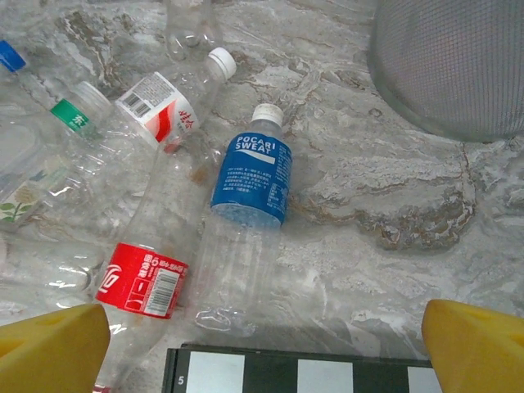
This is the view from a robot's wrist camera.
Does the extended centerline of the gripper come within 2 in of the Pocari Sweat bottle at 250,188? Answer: Yes.
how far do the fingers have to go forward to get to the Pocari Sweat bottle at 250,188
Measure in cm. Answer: Roughly 16.8 cm ahead of the tips.
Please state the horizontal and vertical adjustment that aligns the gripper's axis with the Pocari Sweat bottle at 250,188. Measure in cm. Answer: You'd move 1.1 cm left and 3.3 cm down.
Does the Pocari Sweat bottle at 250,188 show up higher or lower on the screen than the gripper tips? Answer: The Pocari Sweat bottle at 250,188 is higher in the shot.
